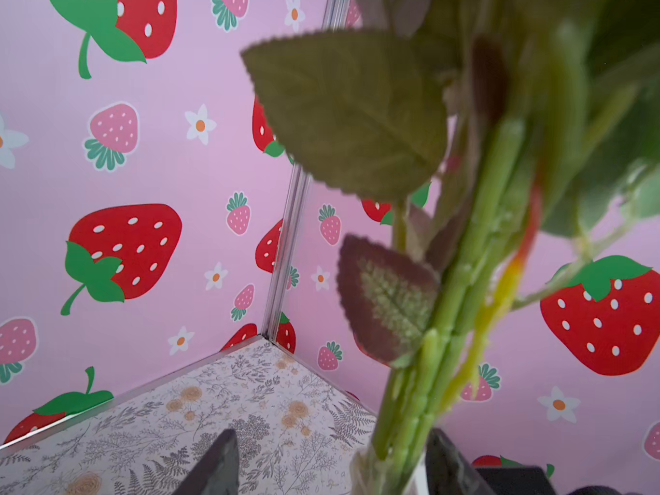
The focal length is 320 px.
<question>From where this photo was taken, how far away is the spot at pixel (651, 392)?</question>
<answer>The camera is 0.499 metres from the spot at pixel (651, 392).</answer>
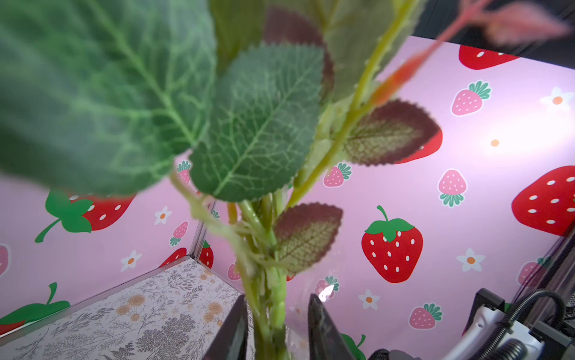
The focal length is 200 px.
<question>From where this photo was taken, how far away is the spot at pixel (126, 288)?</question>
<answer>The camera is 0.582 metres from the spot at pixel (126, 288).</answer>
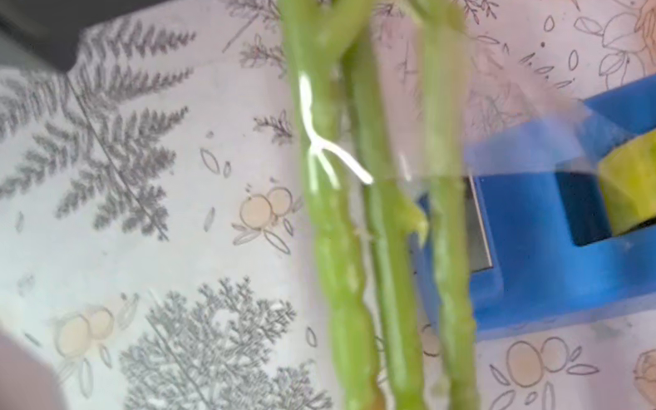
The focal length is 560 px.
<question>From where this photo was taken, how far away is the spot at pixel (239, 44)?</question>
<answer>The camera is 0.205 metres from the spot at pixel (239, 44).</answer>
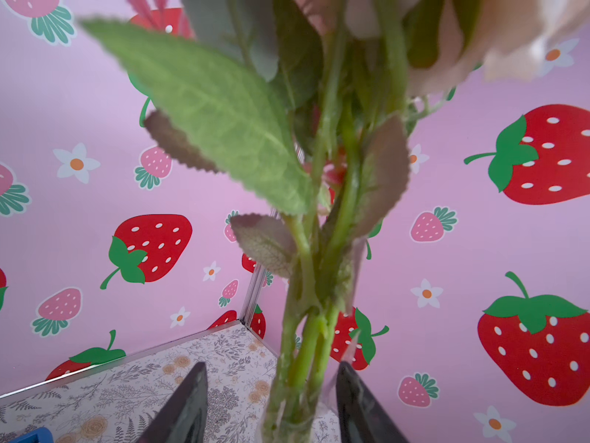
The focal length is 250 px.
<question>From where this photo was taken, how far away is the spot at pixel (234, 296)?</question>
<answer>The camera is 0.809 metres from the spot at pixel (234, 296).</answer>
